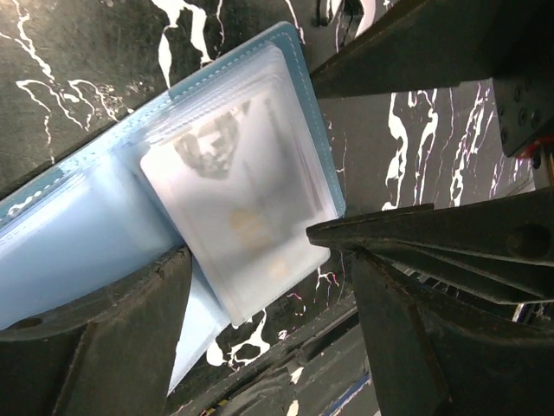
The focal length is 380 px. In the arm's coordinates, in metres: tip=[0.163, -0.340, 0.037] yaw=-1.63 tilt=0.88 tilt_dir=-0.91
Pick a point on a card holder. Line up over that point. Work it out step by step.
Card holder: at (79, 229)
Where the gripper would land: (252, 247)
Gap right in the picture ≈ -0.062 m
Gap up in the picture ≈ 0.023 m
Picture right, in the arm's axes = (cos(yaw), sin(yaw)) = (cos(-1.63), sin(-1.63)) = (-0.059, -0.998)
Picture up, in the arm's axes = (-sin(yaw), cos(yaw)) = (0.998, -0.059)
Move = gap right × picture right + gap up × picture up = -0.062 × (-0.059, -0.998) + 0.023 × (0.998, -0.059) = (0.027, 0.061) m
Target = tip + move = (0.163, -0.340) + (0.027, 0.061) = (0.190, -0.279) m
Distance to move = √(0.027² + 0.061²) = 0.067 m
Lined up before moving (within 0.02 m)? 0.067 ≥ 0.02, so no
